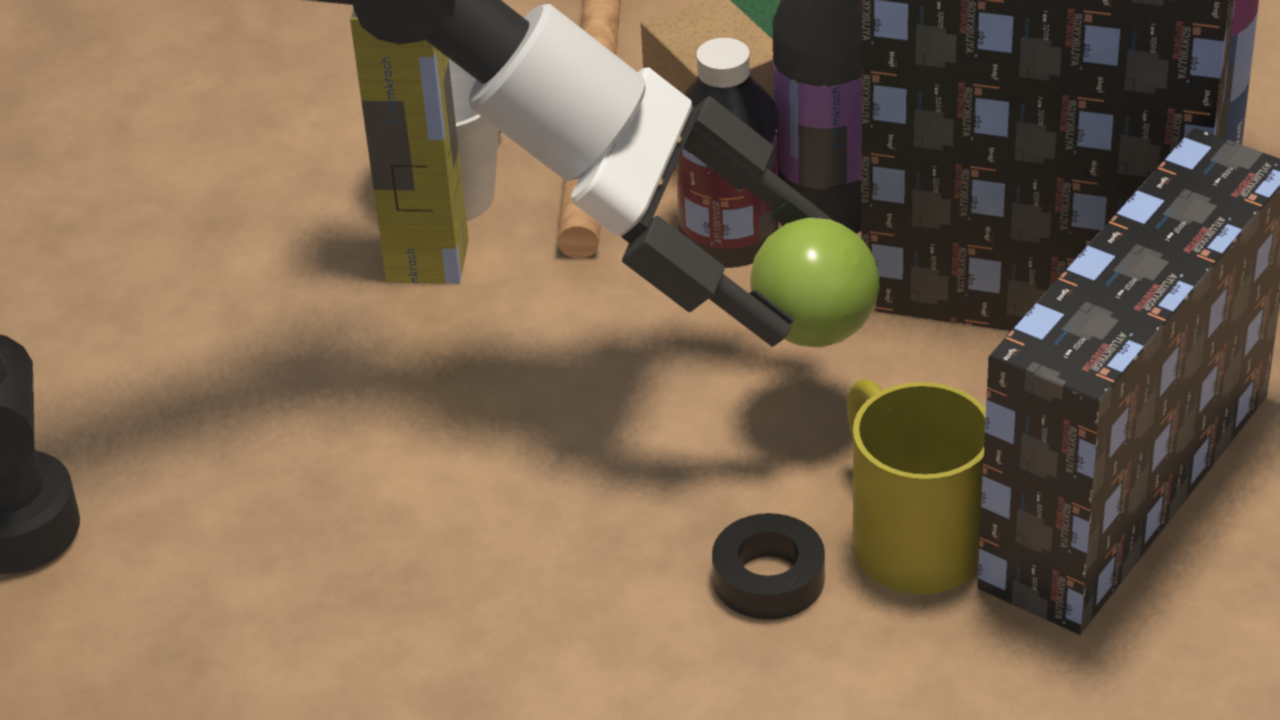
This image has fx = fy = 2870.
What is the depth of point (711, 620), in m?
1.497
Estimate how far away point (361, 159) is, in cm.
180.2
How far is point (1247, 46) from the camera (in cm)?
161.3
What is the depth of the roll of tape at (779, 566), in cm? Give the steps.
True span: about 5.8 cm
Endpoints: (712, 566), (824, 566)
Span in pixels = 824 - 712 = 112 px
Depth = focal length * true span / span in pixels = 2870 * 5.8 / 112 = 148.6 cm
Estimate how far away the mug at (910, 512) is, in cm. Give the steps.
True span: about 11.0 cm
Endpoints: (907, 592), (917, 382)
Span in pixels = sqrt((917 - 907)^2 + (592 - 382)^2) = 210 px
Depth = focal length * true span / span in pixels = 2870 * 11.0 / 210 = 150.3 cm
